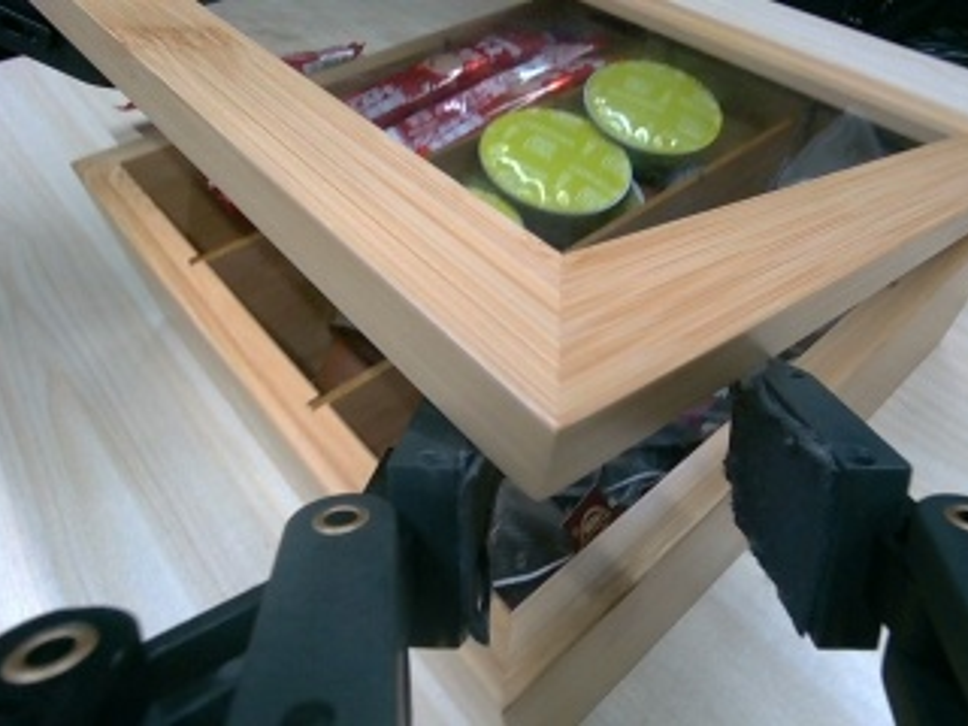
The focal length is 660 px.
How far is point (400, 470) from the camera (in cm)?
7.2
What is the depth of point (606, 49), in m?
0.283
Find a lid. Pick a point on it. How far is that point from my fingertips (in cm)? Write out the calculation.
Where the fingertips would meet: at (610, 401), depth: about 11.2 cm
Lid: at (558, 167), depth: about 22.3 cm
Forward = object depth - fingertip depth = 22.3 - 11.2 = 11.1 cm
Right of the fingertips: about -0.9 cm
Down from the fingertips: about -7.3 cm
Straight-line distance = sqrt(forward^2 + right^2 + down^2) = sqrt(11.1^2 + (-0.9)^2 + (-7.3)^2) = 13.3 cm
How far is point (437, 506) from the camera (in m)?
0.072
